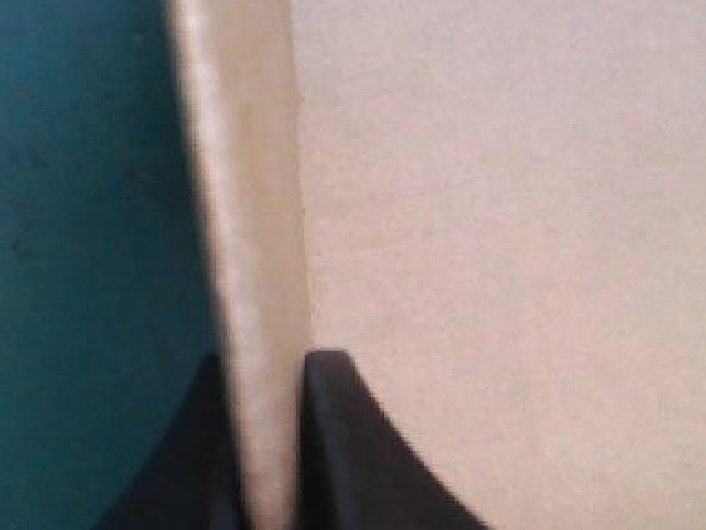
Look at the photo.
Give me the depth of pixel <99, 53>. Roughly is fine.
approximately 16 centimeters
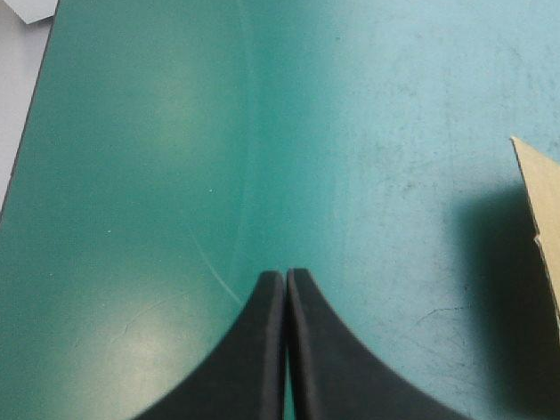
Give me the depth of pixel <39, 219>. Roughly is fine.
approximately 34 centimeters
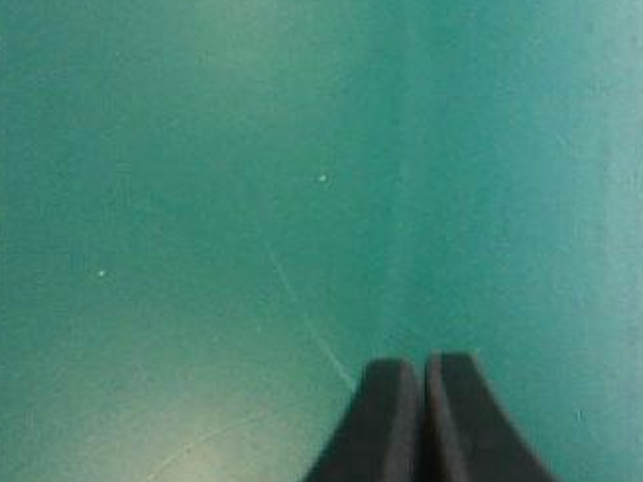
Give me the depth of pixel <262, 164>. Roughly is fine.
approximately 34 centimeters
